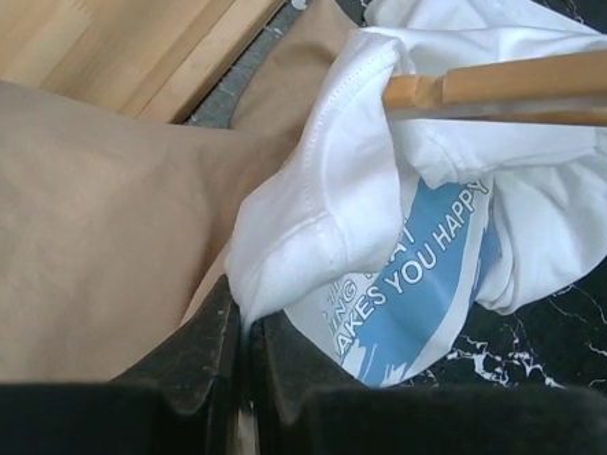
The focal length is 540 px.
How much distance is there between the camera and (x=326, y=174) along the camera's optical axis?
13.4 cm

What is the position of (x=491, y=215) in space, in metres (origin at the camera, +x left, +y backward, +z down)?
(-0.110, -0.328, -0.007)

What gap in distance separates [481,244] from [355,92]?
7.46 inches

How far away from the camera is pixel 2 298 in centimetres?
15.7

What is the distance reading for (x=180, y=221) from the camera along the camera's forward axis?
223 mm

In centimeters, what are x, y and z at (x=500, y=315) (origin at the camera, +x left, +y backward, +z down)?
(-13.9, -39.6, 6.3)

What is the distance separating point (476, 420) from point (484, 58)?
0.837 ft

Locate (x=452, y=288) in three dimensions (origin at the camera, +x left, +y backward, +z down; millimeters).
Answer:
(-81, -303, 33)

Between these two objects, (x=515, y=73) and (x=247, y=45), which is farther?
(x=247, y=45)

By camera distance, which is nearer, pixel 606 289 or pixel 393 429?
pixel 393 429

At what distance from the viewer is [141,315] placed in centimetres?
19.0

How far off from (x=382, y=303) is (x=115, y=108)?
0.201m

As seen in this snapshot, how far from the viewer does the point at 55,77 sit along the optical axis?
0.318 meters

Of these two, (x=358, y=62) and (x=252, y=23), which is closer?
(x=358, y=62)

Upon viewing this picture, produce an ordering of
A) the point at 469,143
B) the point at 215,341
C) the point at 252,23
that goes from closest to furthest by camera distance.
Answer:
the point at 215,341
the point at 469,143
the point at 252,23

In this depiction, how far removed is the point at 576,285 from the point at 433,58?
0.231 metres

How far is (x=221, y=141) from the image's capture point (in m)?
0.274

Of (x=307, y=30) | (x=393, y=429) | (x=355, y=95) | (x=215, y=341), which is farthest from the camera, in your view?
(x=307, y=30)

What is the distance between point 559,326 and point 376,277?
18.1 centimetres

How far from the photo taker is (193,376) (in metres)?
0.078

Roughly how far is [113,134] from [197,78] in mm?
84

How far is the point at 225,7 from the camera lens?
0.306 m

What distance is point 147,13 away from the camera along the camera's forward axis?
0.325m
